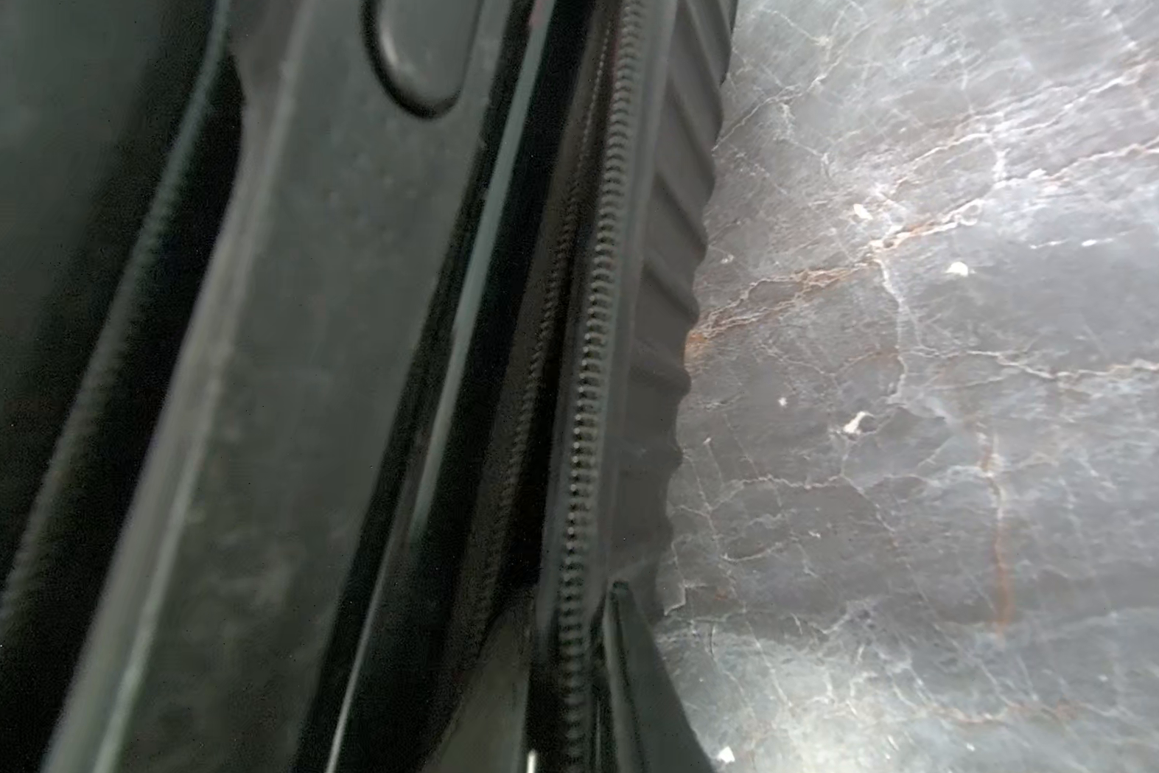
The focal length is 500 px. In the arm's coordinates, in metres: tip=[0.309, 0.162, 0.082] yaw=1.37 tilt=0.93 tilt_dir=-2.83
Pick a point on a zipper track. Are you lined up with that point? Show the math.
Zipper track: at (569, 596)
Going straight down, the gripper lands at: (704, 589)
Error right in the picture ≈ 0.015 m, ignoring height (the point only appears left of the landing spot because of the viewpoint)
Error up in the picture ≈ 0.009 m
Picture right, in the arm's axes = (cos(yaw), sin(yaw)) = (cos(1.37), sin(1.37)) = (0.199, 0.980)
Picture up, in the arm's axes = (-sin(yaw), cos(yaw)) = (-0.980, 0.199)
Move = error right × picture right + error up × picture up = 0.015 × (0.199, 0.980) + 0.009 × (-0.980, 0.199) = (-0.006, 0.016) m
New position = tip + move = (0.309, 0.162) + (-0.006, 0.016) = (0.303, 0.178) m
Length of the move = √((-0.006)² + 0.016²) = 0.017 m
Lined up (within 0.02 m)? 0.017 < 0.02, so yes
